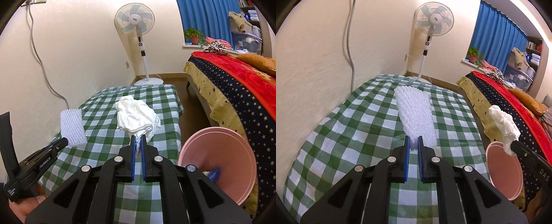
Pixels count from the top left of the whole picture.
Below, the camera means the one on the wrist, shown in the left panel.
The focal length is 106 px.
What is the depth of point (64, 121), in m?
0.206
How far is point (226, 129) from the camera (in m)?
0.239
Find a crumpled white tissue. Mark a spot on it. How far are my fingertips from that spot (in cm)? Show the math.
Where the fingertips would meet: pixel (138, 142), depth ≈ 12.9 cm
Crumpled white tissue: pixel (136, 117), depth ≈ 13.1 cm
Forward = object depth − fingertip depth = 13.1 − 12.9 = 0.2 cm
Right of the fingertips ≈ -0.3 cm
Down from the fingertips ≈ -3.1 cm
Straight-line distance = √(forward² + right² + down²) = √(0.2² + (-0.3)² + (-3.1)²) = 3.1 cm
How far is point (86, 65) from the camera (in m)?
0.548
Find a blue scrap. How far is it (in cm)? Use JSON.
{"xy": [214, 174], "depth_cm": 27.0}
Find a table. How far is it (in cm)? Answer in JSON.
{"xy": [103, 146], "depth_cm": 28.8}
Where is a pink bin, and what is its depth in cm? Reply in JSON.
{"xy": [219, 162], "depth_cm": 27.6}
